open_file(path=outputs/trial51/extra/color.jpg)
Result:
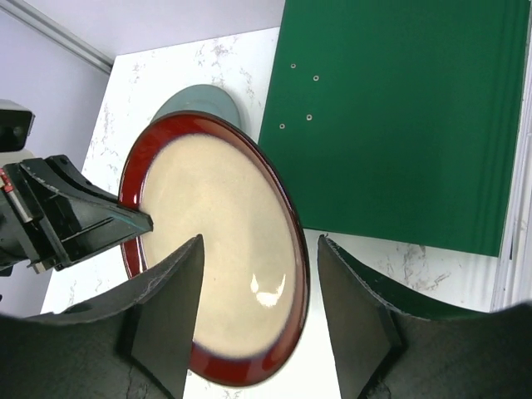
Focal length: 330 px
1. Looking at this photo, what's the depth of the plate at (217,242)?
About 25.2 centimeters
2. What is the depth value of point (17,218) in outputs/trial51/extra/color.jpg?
About 27.2 centimeters
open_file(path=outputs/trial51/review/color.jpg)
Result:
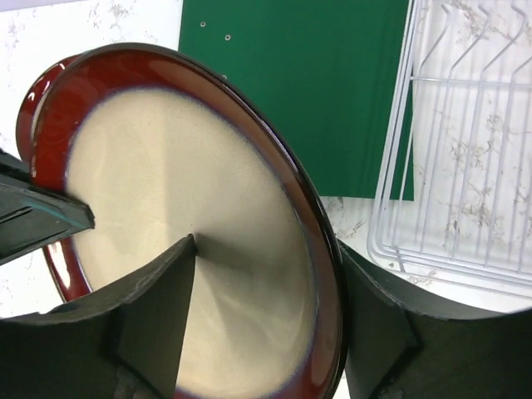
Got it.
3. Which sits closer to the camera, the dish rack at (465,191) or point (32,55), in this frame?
The dish rack at (465,191)
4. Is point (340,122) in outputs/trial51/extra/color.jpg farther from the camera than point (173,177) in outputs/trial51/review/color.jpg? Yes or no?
Yes
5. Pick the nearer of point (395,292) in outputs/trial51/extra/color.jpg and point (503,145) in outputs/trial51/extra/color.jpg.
Point (395,292) in outputs/trial51/extra/color.jpg
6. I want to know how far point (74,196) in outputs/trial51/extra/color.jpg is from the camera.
About 28.4 centimeters
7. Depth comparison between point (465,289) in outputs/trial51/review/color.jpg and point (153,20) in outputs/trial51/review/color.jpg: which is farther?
Point (153,20) in outputs/trial51/review/color.jpg
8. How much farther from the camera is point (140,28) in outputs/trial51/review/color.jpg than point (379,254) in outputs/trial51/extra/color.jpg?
12.9 centimeters
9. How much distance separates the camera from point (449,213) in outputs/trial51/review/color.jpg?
About 35.6 centimeters
